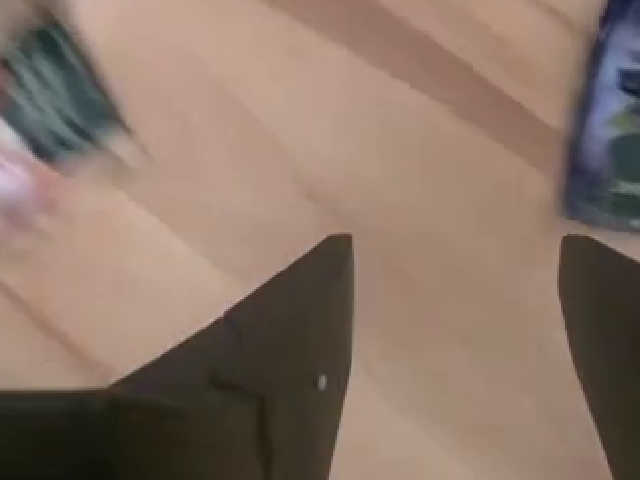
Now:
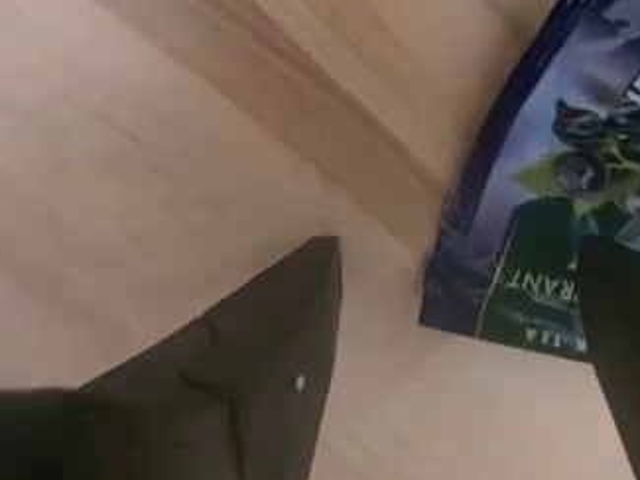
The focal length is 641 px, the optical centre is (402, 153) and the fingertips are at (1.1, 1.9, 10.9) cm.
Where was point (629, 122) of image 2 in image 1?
out of view
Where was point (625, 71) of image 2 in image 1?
out of view
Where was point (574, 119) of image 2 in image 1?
[628, 76]
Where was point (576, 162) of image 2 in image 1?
[639, 107]
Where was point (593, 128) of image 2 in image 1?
out of view
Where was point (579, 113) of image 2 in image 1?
[630, 71]
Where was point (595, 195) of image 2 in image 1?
out of view
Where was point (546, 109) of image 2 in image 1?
[611, 75]
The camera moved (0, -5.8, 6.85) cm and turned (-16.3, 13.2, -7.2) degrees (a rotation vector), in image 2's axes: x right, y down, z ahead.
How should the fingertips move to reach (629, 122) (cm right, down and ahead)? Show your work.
Same point in image 1: out of view, so can't triangulate
Estimated depth ≈ 9.4 cm
Right of the camera = (x - centre x) · depth / focal length = (629 - 402) · 9.4 / 641 = 3.3 cm
Down from the camera = (y - centre y) · depth / focal length = (122 - 153) · 9.4 / 641 = -0.5 cm
Offset = (right, down, depth) - fingertips = (3.3, -0.5, 9.4) - (1.1, 1.9, 10.9) = (2.2, -2.4, -1.5) cm
Between the fingers? no
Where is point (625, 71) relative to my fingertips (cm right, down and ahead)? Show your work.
Same point in image 1: out of view, so can't triangulate
Estimated depth ≈ 9.0 cm
Right of the camera = (x - centre x) · depth / focal length = (625 - 402) · 9.0 / 641 = 3.1 cm
Down from the camera = (y - centre y) · depth / focal length = (71 - 153) · 9.0 / 641 = -1.2 cm
Offset = (right, down, depth) - fingertips = (3.1, -1.2, 9.0) - (1.1, 1.9, 10.9) = (2.0, -3.1, -1.9) cm
Between the fingers? no
